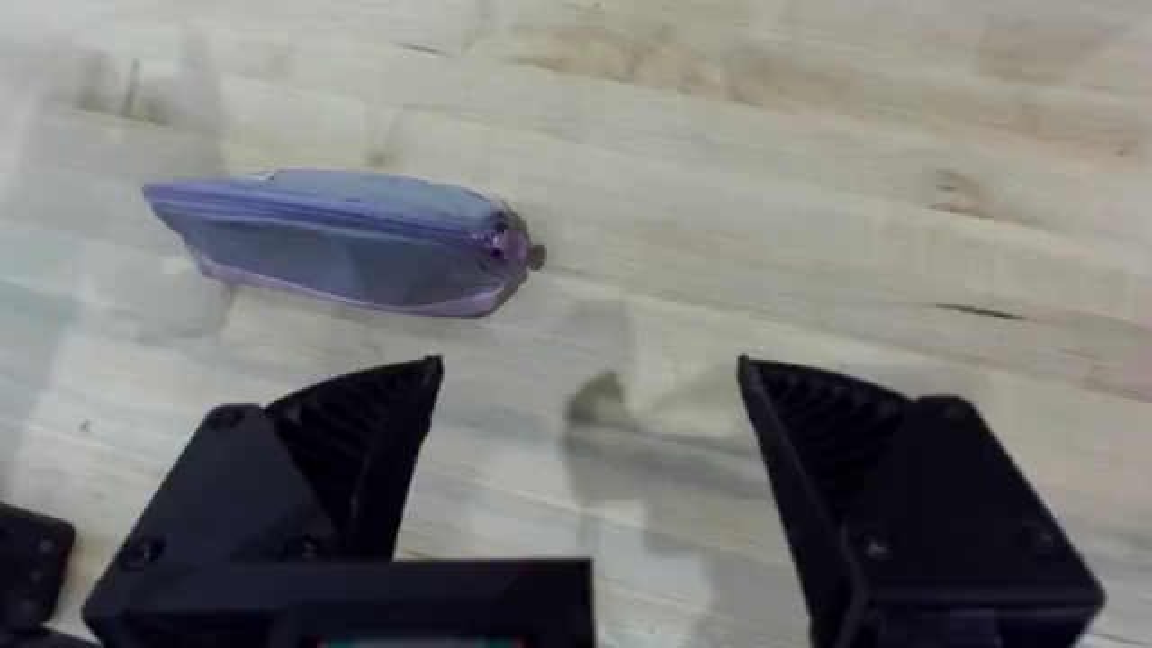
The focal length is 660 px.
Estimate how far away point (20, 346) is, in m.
0.476
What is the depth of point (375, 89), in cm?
46.5
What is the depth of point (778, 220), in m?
0.428
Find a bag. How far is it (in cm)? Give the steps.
Location: (386, 242)
Opposite edges: (151, 205), (528, 263)
Size in pixels = √((528 - 151)² + (263 - 205)²) = 381 px
Real size ≈ 22.1 cm
Depth = focal length × real size / size in pixels = 660 × 22.1 / 381 = 38.3 cm
